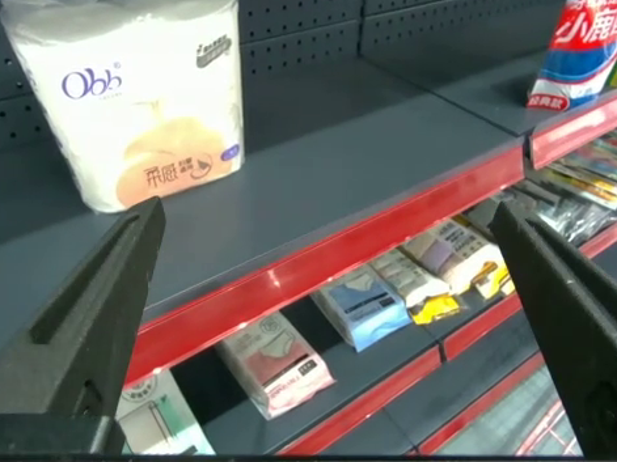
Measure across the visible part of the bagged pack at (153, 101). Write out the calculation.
True size ≈ 16.1 cm
Endpoints: (39, 101), (240, 101)
Size in pixels = 240 − 39 = 201 px
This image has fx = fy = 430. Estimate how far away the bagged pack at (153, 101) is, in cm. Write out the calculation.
Distance from the camera = focal length × true size / size in pixels = 430 × 16.1 / 201 = 34.4 cm
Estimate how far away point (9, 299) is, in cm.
33.2
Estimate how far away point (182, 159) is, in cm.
39.8
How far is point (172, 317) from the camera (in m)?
0.329
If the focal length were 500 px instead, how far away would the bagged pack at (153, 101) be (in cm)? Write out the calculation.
Distance from the camera = focal length × true size / size in pixels = 500 × 16.1 / 201 = 40.0 cm
